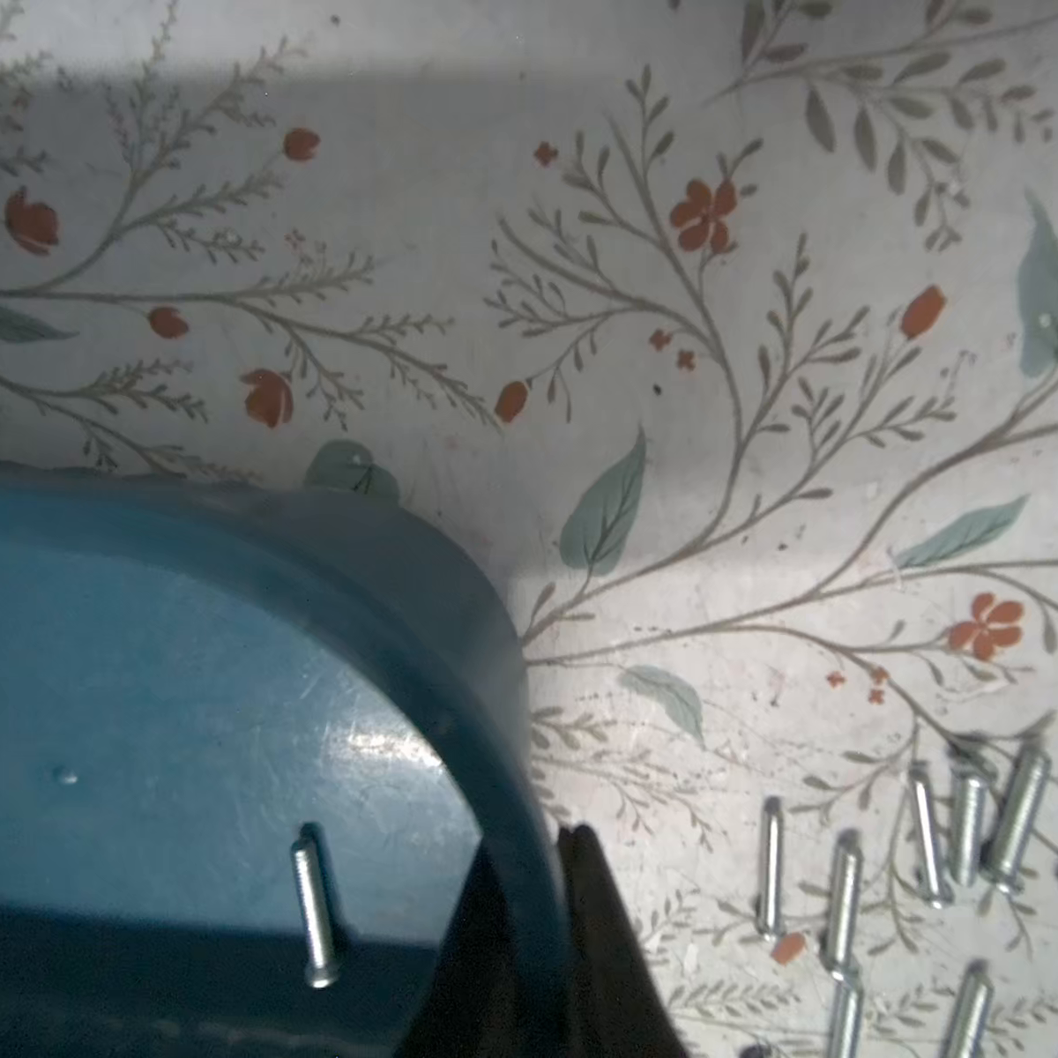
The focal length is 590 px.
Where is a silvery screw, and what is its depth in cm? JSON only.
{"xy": [1005, 850], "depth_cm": 14.5}
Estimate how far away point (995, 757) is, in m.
0.144
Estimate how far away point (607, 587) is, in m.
0.137
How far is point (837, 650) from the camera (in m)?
0.138
